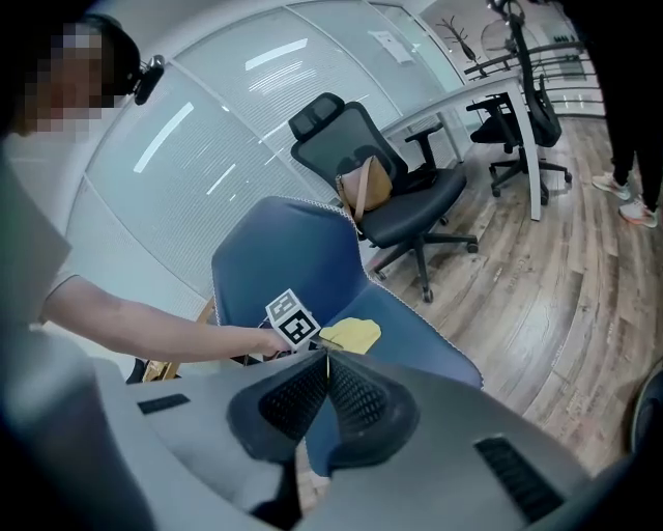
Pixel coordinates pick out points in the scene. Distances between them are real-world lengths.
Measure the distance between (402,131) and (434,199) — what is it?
976 mm

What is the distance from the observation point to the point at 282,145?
30.34 inches

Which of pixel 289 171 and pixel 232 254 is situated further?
pixel 289 171

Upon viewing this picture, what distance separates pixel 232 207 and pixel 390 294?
943 mm

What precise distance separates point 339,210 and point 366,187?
1.429ft

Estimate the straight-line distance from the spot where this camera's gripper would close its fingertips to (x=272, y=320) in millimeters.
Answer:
175

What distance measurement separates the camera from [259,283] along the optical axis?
1.246ft

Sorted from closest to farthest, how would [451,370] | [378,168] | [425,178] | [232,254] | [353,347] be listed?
[451,370] → [353,347] → [232,254] → [425,178] → [378,168]

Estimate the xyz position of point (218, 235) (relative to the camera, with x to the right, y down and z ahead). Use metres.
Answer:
(-0.682, -0.207, 0.822)

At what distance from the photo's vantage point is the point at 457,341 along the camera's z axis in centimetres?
48.7

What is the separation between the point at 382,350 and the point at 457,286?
593mm

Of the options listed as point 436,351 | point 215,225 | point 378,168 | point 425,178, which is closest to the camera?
point 436,351

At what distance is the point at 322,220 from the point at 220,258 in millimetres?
293

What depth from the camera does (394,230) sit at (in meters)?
0.54

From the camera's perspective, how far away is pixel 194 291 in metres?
0.86

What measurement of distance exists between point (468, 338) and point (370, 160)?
898 millimetres

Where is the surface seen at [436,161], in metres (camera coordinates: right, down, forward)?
(1.017, -1.043, 1.155)

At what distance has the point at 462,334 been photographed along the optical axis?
489 mm

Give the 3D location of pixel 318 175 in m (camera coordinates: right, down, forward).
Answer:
(-0.068, -0.535, 0.810)

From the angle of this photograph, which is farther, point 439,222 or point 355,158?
point 439,222

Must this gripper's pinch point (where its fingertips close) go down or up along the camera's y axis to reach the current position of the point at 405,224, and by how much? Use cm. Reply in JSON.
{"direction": "up", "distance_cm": 21.8}

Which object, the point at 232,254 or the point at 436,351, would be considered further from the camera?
the point at 232,254

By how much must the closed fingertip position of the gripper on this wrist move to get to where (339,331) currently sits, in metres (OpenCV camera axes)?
(0.027, 0.090, 0.243)

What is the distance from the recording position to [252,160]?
74.7 cm

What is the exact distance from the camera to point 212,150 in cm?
64.5

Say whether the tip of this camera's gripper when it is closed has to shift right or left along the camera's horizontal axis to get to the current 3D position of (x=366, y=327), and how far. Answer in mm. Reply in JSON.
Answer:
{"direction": "right", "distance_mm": 92}

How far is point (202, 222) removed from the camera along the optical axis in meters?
0.76
